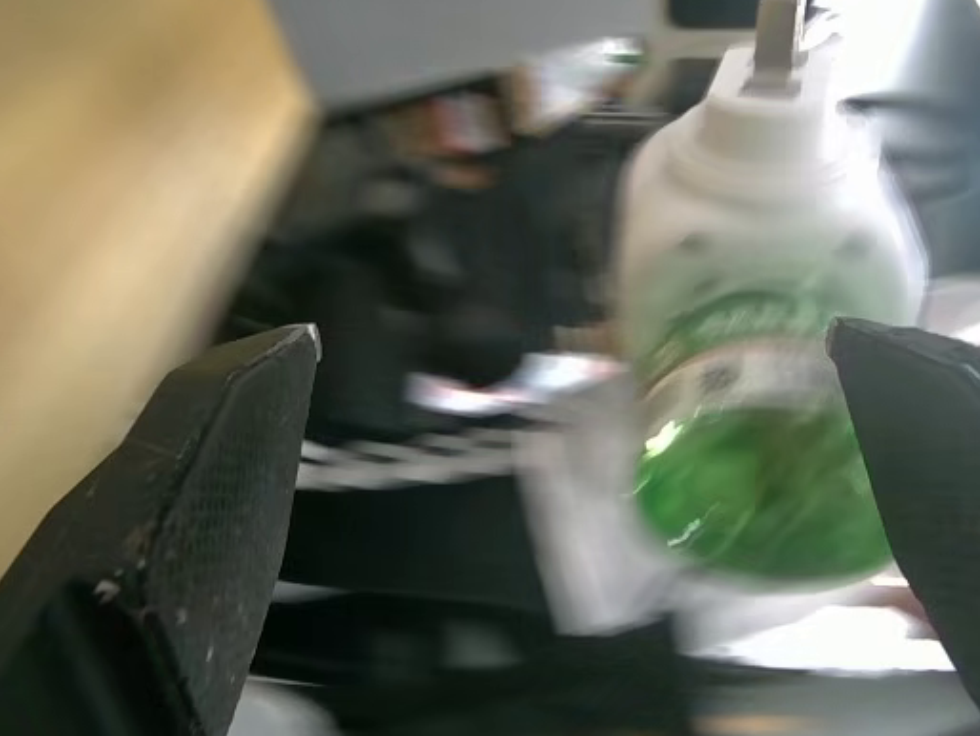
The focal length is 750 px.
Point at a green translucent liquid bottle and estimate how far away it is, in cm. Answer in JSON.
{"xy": [750, 475], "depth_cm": 11.0}
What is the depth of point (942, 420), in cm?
7.7
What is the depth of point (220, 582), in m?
0.069
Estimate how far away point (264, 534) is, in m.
0.080
